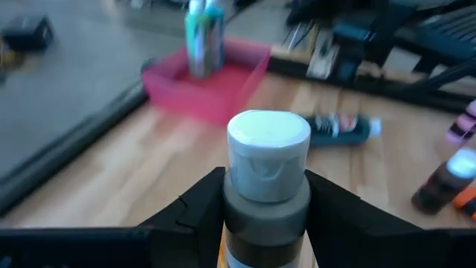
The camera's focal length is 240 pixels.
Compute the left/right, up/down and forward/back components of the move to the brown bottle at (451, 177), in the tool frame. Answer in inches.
Go 9.4 inches to the right, 3.4 inches down and 5.9 inches forward.
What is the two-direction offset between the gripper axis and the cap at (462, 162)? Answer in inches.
To line the gripper up with the cap at (462, 162) in its own frame, it should move 9.5 inches to the right and 2.6 inches down.
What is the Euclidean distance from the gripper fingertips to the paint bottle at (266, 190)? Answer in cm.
Approximately 3.2 centimeters.
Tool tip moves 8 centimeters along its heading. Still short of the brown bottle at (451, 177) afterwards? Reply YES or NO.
YES
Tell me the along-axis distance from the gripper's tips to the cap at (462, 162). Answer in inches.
5.9 inches from the fingertips.
